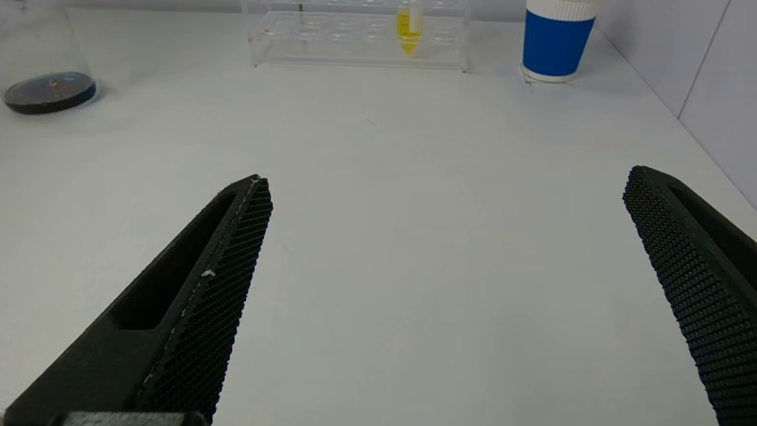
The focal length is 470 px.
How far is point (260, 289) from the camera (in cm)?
27.4
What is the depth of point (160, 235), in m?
0.31
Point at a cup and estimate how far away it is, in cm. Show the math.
Pixel: (561, 13)
Edge pixels: (525, 27), (589, 31)
Size in the image = √((589 − 525)² + (31 − 27)²) = 64 px
True size ≈ 6.3 cm
Depth = focal length × true size ÷ size in the image = 470 × 6.3 ÷ 64 = 46.3 cm
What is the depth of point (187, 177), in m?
0.35
